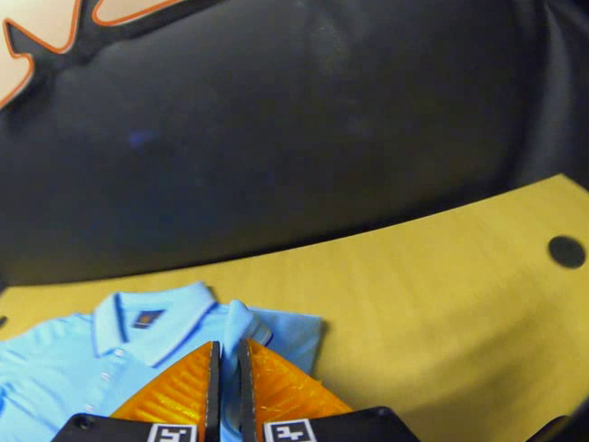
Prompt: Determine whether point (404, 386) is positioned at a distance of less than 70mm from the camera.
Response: No

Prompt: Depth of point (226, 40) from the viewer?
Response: 223mm

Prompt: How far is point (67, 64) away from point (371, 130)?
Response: 341mm

